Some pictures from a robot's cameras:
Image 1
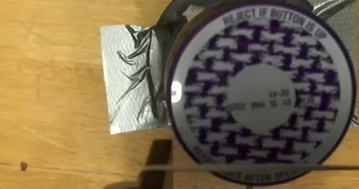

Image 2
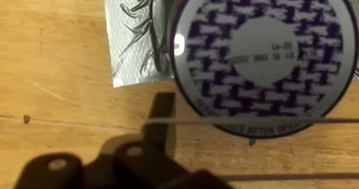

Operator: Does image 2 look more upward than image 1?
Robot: no
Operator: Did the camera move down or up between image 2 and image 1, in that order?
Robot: up
